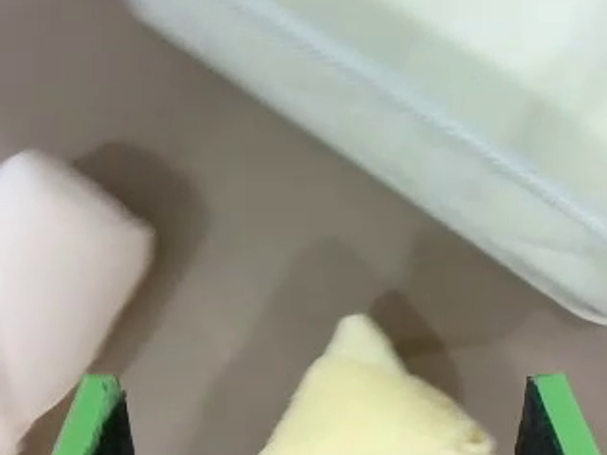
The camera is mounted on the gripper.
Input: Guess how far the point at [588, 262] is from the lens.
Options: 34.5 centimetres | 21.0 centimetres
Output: 21.0 centimetres
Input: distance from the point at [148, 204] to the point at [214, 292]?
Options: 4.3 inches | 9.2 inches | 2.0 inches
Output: 2.0 inches
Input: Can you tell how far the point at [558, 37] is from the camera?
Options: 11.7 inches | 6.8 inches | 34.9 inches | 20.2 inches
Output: 11.7 inches
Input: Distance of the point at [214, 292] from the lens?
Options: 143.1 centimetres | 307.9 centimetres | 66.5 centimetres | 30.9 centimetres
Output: 30.9 centimetres
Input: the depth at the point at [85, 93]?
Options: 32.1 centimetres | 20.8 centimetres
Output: 32.1 centimetres
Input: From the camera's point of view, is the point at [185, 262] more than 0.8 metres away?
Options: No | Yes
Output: No
